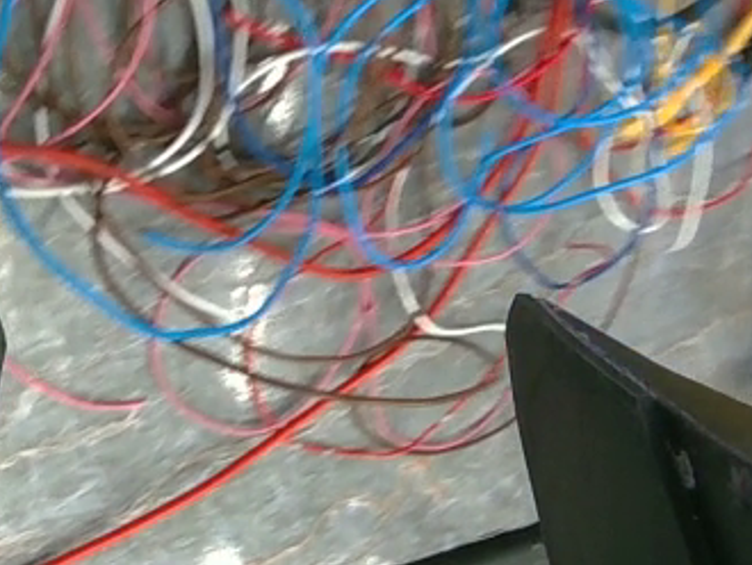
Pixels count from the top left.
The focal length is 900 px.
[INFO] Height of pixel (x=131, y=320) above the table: 0.0 centimetres
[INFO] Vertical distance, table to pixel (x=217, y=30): 1.8 centimetres
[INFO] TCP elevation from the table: 9.2 centimetres
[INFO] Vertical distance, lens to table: 20.9 centimetres
